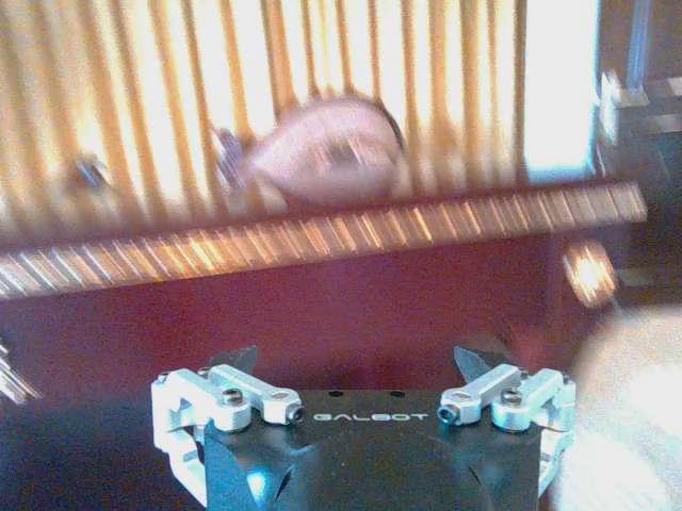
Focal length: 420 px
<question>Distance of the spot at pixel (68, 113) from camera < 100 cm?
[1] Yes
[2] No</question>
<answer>[2]</answer>
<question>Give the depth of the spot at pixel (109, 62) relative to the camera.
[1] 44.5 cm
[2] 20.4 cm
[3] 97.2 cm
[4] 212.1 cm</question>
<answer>[4]</answer>
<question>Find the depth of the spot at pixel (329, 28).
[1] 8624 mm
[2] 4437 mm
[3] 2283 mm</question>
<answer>[3]</answer>
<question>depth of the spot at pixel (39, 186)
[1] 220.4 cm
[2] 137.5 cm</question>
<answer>[1]</answer>
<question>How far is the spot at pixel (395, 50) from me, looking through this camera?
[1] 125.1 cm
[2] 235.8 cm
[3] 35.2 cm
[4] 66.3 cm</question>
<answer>[2]</answer>
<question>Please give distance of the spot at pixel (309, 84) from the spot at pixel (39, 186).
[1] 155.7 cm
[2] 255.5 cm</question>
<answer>[1]</answer>
